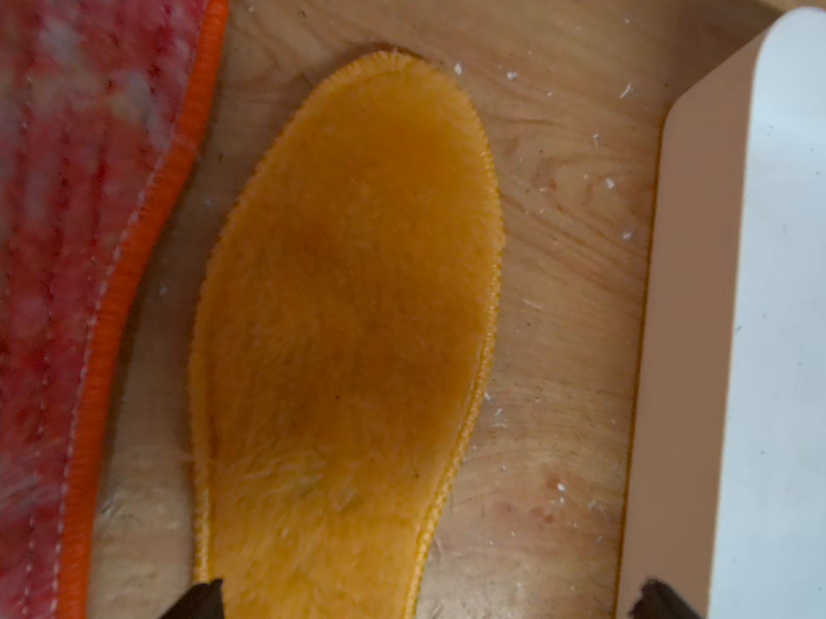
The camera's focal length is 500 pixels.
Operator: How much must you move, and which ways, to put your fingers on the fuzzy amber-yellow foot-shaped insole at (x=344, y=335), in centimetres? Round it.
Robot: left 2, up 2, forward 6
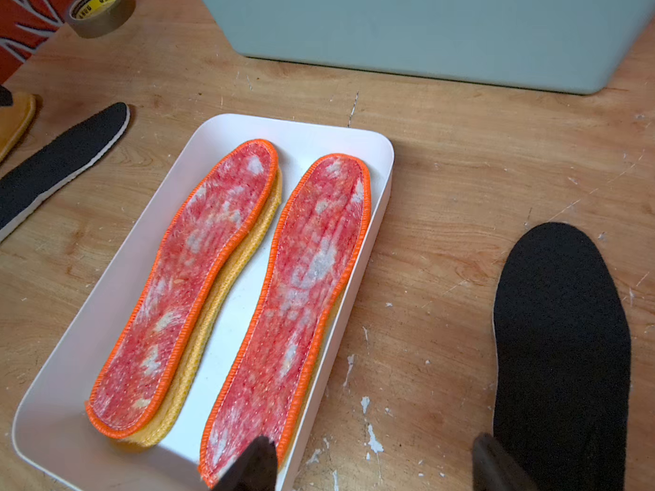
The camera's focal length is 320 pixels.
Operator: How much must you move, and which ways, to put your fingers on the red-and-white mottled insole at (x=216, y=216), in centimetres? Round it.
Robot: left 13, up 1, forward 19
